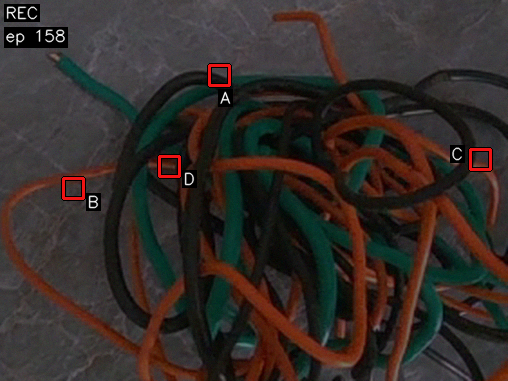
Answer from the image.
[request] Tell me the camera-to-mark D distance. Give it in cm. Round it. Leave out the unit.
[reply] 16
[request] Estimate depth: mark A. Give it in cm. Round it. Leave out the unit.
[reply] 17
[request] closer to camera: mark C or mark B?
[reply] mark B
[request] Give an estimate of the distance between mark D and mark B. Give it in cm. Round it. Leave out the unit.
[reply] 2
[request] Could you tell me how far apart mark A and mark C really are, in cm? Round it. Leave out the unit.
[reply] 7
